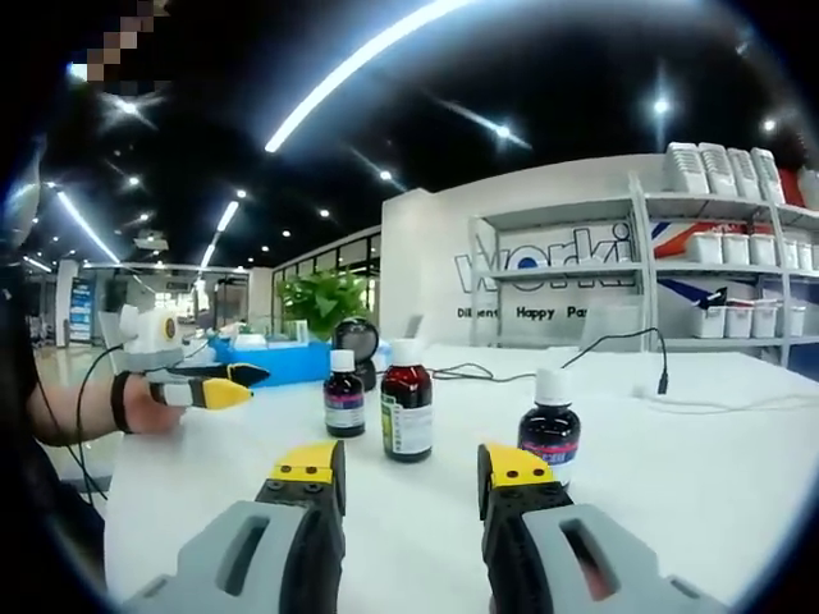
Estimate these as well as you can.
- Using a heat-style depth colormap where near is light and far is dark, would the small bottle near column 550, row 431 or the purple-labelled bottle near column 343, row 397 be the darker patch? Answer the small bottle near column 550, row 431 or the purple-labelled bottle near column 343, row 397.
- The purple-labelled bottle.
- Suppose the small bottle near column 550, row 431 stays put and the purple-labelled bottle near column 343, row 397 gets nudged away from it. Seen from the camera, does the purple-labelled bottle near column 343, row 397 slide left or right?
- Left.
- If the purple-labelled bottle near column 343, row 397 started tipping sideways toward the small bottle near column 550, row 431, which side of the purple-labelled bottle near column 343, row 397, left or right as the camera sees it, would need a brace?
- Right.
